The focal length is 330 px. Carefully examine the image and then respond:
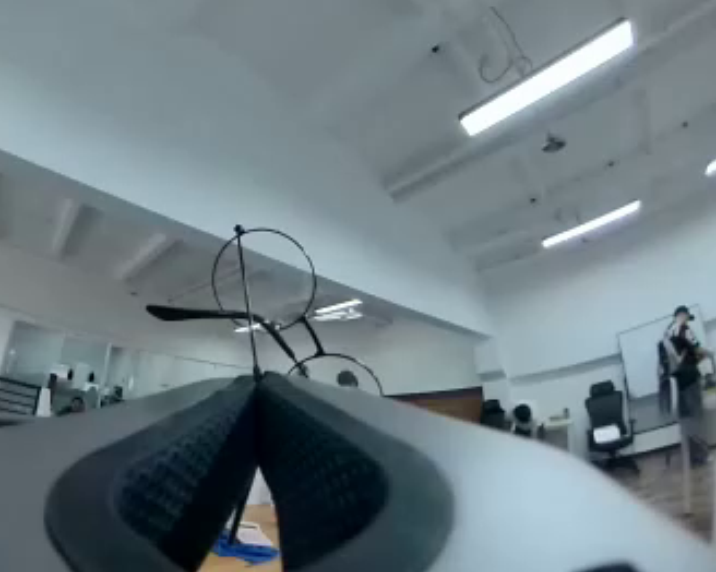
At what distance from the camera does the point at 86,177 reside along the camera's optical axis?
3.552 feet

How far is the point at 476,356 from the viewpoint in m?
5.28

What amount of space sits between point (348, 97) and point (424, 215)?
1959 millimetres

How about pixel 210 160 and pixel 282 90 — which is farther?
pixel 282 90

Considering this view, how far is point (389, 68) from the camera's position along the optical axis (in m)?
2.30

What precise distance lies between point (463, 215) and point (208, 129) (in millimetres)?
3358

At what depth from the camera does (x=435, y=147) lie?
10.364 ft

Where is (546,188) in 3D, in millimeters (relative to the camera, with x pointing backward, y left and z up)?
(-3820, -2311, 1053)

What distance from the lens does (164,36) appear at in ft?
5.04

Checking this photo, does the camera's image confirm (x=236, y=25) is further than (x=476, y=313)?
No

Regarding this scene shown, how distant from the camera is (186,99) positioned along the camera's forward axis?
162.9cm

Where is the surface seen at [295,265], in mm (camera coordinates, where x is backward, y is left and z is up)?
(-2108, 394, 128)

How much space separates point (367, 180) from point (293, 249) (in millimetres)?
1446

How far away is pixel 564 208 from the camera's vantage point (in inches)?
163.58

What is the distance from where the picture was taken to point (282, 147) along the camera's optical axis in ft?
7.46

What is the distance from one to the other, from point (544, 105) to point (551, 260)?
2.77 meters

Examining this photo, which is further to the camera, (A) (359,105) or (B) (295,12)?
(A) (359,105)

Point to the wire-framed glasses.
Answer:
[267, 276]
